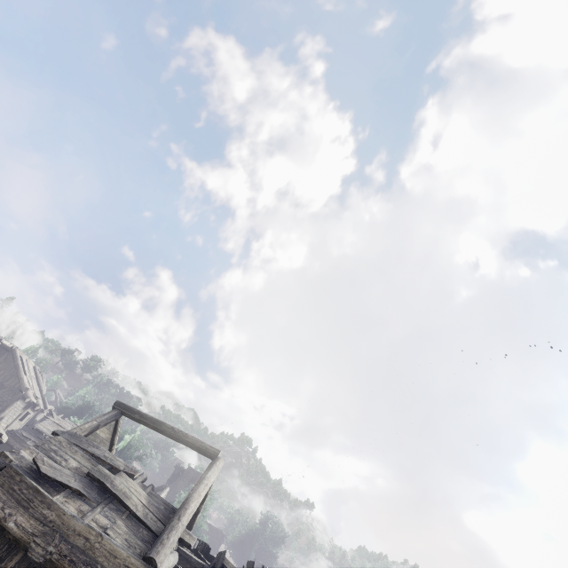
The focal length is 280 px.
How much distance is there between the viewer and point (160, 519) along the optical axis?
308 inches

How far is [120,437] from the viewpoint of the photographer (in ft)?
129

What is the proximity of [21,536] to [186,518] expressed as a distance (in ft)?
11.9

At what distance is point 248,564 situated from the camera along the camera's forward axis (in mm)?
13219

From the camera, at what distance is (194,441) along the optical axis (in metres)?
11.6

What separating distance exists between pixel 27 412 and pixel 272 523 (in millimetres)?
53397

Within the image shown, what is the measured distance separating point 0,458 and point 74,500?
7.15 feet

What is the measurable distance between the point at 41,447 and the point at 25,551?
264 cm

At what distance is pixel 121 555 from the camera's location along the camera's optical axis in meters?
6.34

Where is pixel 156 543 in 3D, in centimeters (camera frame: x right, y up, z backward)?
(-306, -623, -682)

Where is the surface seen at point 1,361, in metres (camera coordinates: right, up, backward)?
(-29.95, -8.23, -30.09)

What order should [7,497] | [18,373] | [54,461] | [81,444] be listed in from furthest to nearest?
[18,373] → [81,444] → [54,461] → [7,497]

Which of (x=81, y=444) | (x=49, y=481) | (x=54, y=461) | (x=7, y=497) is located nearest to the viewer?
(x=7, y=497)

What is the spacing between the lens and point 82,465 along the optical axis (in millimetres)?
8234

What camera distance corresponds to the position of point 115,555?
6324 mm

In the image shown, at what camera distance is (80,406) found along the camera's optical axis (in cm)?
4288

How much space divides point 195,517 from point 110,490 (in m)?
6.28

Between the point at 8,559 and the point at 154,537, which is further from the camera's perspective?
the point at 154,537

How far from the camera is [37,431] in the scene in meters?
26.6

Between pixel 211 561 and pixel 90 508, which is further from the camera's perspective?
pixel 211 561

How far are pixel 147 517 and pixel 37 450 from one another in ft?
11.9

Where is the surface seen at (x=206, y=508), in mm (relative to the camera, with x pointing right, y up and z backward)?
(-9630, -27900, -35219)

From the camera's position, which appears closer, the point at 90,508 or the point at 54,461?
the point at 90,508
